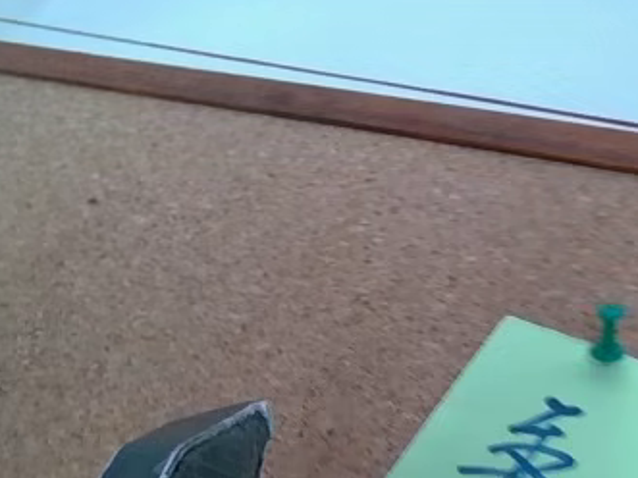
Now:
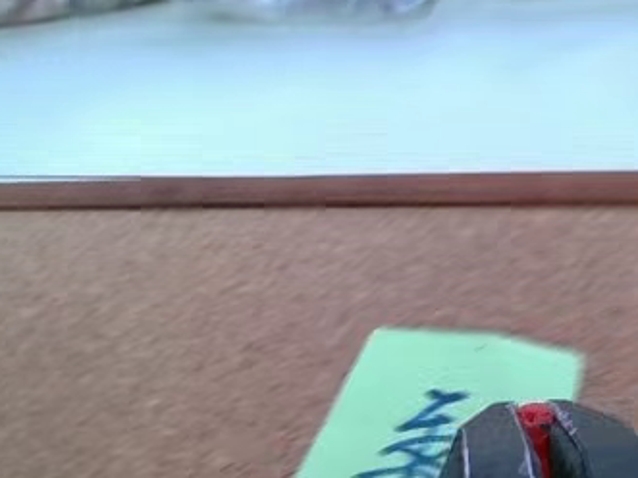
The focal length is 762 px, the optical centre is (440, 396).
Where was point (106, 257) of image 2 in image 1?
[218, 167]
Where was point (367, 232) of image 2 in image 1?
[482, 180]
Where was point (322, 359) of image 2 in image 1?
[429, 325]
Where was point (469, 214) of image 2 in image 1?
[589, 177]
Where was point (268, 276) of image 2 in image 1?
[380, 218]
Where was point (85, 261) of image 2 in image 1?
[197, 168]
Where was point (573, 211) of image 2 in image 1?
out of view
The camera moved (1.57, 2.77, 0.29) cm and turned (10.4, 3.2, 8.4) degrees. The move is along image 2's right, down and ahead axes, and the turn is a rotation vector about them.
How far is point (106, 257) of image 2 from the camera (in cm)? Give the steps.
In image 1: (218, 167)
Lens distortion: small
Without the rotation = (218, 167) rotated by (-10.4, -3.2, -8.4) degrees = (158, 345)
Disparity in y = 345 - 257 = 88 px
Pixels from centre = 345 - 396 = -51 px
Depth = (focal length · move down - pixels from centre · move ahead) / disparity = (762 · 2.77 - (-51) · 0.29) / 88 = (2110.74 - (-14.79)) / 88 = 2125.53 / 88 = 24.2 cm
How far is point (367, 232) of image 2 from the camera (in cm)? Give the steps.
In image 1: (482, 180)
Lens distortion: small
Without the rotation = (482, 180) rotated by (-10.4, -3.2, -8.4) degrees = (418, 323)
Disparity in y = 323 - 232 = 91 px
Pixels from centre = 323 - 396 = -73 px
Depth = (focal length · move down - pixels from centre · move ahead) / disparity = (762 · 2.77 - (-73) · 0.29) / 91 = (2110.74 - (-21.17)) / 91 = 2131.91 / 91 = 23.4 cm
